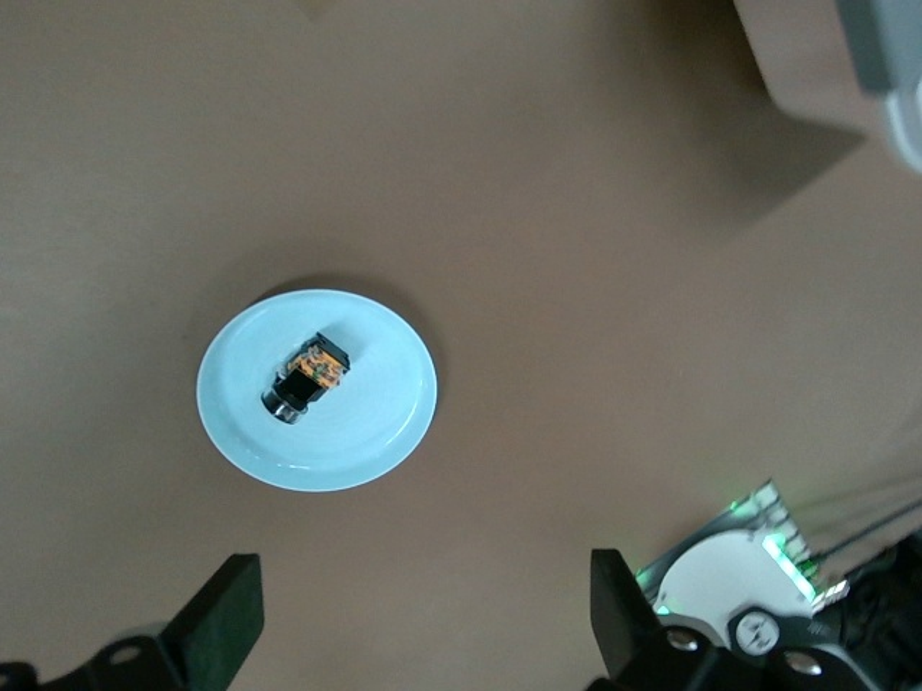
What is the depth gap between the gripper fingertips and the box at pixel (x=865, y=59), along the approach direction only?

About 0.143 m.

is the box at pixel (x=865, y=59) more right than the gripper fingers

Yes.

